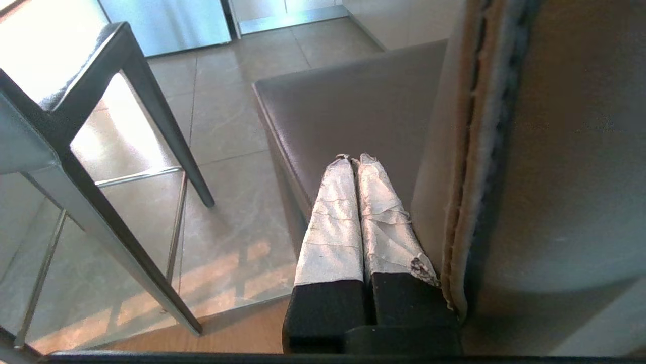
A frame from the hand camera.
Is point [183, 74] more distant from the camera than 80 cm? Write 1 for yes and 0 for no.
1

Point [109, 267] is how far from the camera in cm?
91.9 cm

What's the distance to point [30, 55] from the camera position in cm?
53.6 cm

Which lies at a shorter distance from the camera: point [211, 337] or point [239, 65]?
point [211, 337]

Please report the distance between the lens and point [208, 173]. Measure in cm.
118.6 cm

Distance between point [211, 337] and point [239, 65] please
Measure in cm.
146.2 cm

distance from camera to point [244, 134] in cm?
134.4 cm

